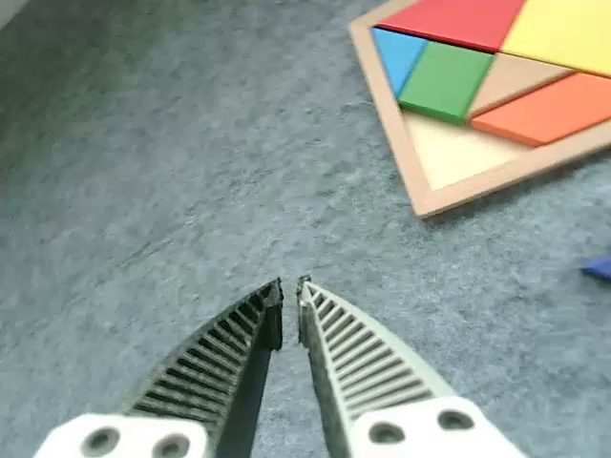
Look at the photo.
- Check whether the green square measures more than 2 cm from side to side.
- Yes.
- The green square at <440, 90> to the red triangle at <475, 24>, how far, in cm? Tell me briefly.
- Roughly 3.6 cm in a straight line.
